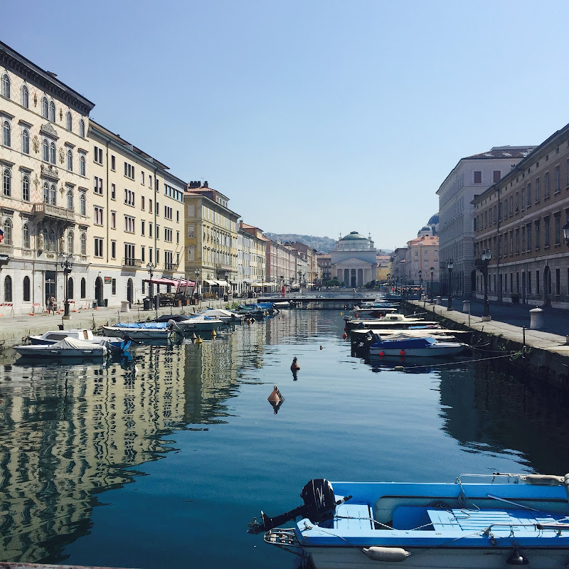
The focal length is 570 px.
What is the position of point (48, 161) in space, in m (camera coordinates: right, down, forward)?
(-21.43, -11.15, 52.19)

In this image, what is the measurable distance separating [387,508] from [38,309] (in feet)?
155

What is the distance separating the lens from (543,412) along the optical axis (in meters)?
18.8

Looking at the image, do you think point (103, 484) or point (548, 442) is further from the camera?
point (548, 442)

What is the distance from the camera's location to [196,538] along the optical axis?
9.49 m

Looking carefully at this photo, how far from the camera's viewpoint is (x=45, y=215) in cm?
5000

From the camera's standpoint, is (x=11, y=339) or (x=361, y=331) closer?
(x=11, y=339)

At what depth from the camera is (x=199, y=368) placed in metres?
30.2

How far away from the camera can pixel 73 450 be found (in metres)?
14.5

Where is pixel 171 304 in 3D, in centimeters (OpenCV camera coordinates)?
(-1363, 237, 6944)

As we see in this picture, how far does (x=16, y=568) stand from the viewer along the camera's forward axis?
21.2 ft

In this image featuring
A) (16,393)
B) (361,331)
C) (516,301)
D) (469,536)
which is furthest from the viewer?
(516,301)

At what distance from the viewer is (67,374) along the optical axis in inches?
1085

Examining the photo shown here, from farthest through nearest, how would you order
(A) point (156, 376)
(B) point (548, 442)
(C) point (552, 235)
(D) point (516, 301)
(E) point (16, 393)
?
(D) point (516, 301) → (C) point (552, 235) → (A) point (156, 376) → (E) point (16, 393) → (B) point (548, 442)

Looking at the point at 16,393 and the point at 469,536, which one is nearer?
the point at 469,536

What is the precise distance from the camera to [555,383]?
69.6ft

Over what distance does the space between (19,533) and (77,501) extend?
4.92 ft

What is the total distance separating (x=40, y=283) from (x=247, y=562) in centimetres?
4677

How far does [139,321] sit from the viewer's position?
4994cm

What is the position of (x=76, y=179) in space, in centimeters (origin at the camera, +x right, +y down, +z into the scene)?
(-2077, -1048, 5734)

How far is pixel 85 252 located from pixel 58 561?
5386cm

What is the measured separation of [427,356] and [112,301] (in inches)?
1678

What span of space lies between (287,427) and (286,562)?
806 cm
